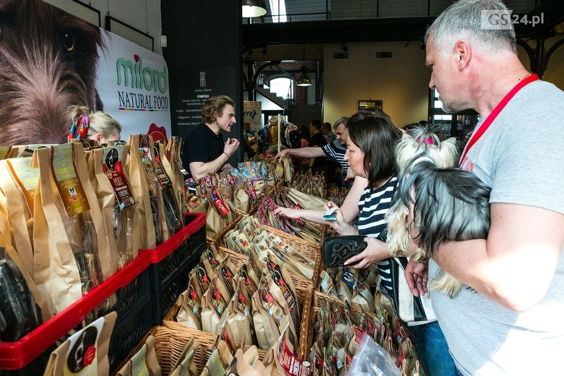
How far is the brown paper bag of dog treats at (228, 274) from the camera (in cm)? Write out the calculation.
Endpoints: (227, 257), (232, 295)
Actual size ~ 15.4 cm
Size in pixels = sqrt((232 - 227)**2 + (295 - 257)**2) = 38 px
Focal length ~ 380 px
Depth = focal length * actual size / size in pixels = 380 * 15.4 / 38 = 154.0 cm
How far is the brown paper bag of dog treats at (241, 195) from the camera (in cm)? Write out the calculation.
Endpoints: (244, 182), (243, 212)
Actual size ~ 20.1 cm
Size in pixels = sqrt((244 - 243)**2 + (212 - 182)**2) = 30 px
Depth = focal length * actual size / size in pixels = 380 * 20.1 / 30 = 254.6 cm
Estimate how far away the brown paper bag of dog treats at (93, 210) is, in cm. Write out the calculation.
Endpoints: (76, 141), (110, 275)
Actual size ~ 34.3 cm
Size in pixels = sqrt((110 - 76)**2 + (275 - 141)**2) = 138 px
Depth = focal length * actual size / size in pixels = 380 * 34.3 / 138 = 94.4 cm
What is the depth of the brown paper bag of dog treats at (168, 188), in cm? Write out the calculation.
Endpoints: (158, 142), (177, 232)
Actual size ~ 32.3 cm
Size in pixels = sqrt((177 - 158)**2 + (232 - 142)**2) = 92 px
Depth = focal length * actual size / size in pixels = 380 * 32.3 / 92 = 133.4 cm
